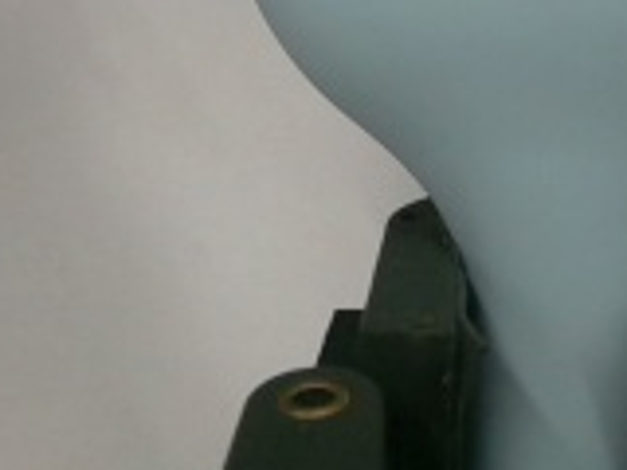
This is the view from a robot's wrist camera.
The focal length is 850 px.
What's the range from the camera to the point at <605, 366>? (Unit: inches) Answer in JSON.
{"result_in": 3}
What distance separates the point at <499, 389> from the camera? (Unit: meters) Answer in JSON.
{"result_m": 0.09}
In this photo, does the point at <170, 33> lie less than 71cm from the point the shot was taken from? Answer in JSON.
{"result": true}
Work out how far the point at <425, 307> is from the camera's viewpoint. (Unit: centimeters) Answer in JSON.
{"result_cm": 8}
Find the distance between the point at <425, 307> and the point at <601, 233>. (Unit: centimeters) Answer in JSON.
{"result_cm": 2}
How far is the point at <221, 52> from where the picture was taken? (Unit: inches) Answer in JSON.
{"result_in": 13}
